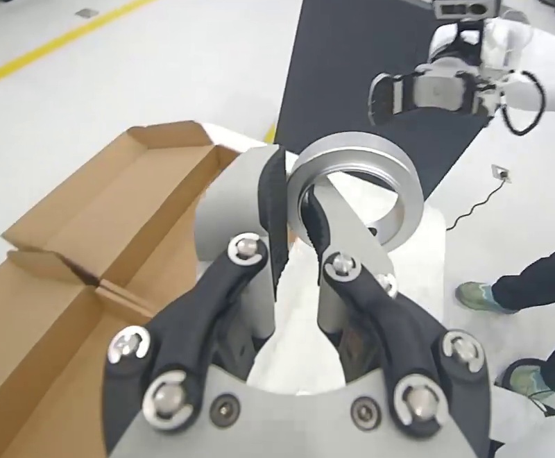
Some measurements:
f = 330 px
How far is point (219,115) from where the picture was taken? 181.5 cm
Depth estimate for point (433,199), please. 171.5 cm
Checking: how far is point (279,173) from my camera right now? 11.8 cm
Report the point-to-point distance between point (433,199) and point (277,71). 132.4 cm
